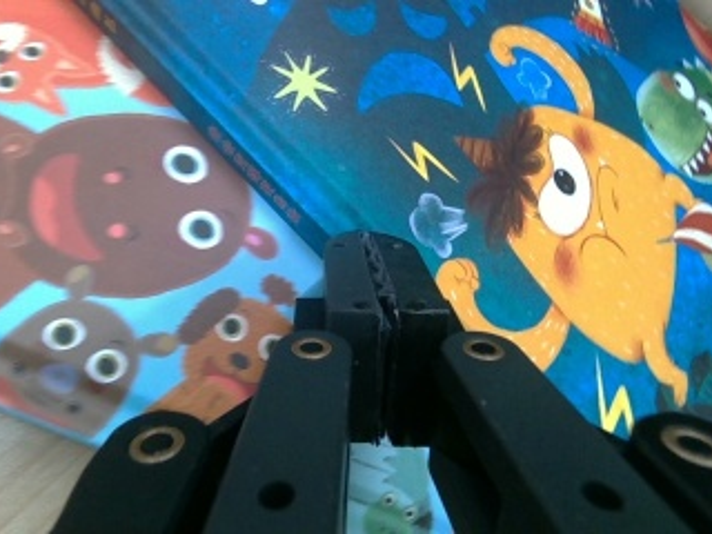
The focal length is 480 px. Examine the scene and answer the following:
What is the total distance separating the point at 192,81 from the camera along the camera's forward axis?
0.348 feet

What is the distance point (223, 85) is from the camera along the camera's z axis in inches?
4.23

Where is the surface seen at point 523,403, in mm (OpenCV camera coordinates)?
(20, 17, 60)

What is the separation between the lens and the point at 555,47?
175 millimetres

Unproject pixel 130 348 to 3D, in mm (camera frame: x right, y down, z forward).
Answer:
(-43, 15, 89)

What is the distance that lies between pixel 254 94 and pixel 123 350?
0.059m

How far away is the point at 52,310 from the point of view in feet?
0.278

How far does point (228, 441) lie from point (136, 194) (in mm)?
60

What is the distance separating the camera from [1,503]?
0.088m

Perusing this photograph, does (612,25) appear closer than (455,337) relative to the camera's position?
No

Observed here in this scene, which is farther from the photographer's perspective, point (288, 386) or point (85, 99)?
point (85, 99)

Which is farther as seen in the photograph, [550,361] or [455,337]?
[550,361]

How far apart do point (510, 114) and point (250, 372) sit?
0.109 metres

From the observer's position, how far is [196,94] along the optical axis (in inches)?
4.16

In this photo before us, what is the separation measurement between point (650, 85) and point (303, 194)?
0.167 meters

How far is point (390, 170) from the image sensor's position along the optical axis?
0.113 meters

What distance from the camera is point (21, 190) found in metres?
0.089
